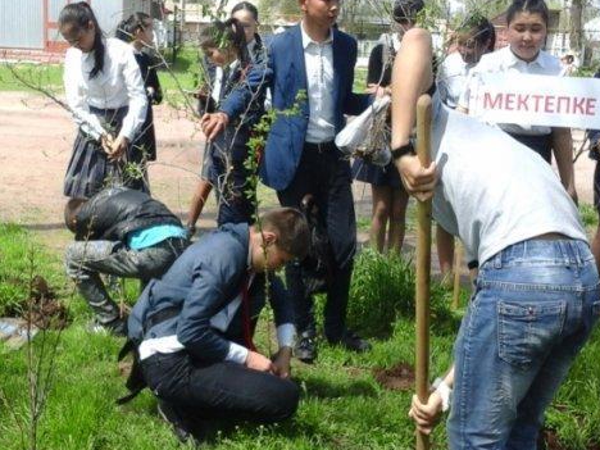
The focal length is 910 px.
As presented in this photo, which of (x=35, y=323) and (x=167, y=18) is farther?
(x=167, y=18)

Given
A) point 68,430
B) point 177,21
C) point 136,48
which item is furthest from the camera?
point 136,48

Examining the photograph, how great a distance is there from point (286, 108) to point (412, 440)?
1.80m

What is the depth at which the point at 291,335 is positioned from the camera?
4.16 meters

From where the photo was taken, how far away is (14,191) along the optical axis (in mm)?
9429

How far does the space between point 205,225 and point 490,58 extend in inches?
145

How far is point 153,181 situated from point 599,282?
8.29 metres

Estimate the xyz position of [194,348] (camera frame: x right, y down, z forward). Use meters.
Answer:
(-0.43, 0.50, 3.65)

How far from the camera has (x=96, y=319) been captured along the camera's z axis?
5003mm

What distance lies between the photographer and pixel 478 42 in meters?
6.06

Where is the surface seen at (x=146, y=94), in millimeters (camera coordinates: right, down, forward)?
(-1004, -857, 5922)

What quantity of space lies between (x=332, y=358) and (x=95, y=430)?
4.89ft

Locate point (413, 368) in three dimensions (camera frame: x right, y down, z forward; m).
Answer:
(0.58, 0.73, 4.65)

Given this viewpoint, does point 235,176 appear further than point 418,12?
Yes

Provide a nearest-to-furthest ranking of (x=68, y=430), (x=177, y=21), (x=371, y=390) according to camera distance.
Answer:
(x=68, y=430)
(x=371, y=390)
(x=177, y=21)

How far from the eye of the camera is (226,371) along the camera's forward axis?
3740 millimetres

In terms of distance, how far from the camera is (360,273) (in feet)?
18.4

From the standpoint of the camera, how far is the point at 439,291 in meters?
5.72

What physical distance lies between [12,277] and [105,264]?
1353mm

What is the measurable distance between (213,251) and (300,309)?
120 centimetres

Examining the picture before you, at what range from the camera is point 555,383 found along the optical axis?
2767mm

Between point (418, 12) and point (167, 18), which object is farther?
point (167, 18)

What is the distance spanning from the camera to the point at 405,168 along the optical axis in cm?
259
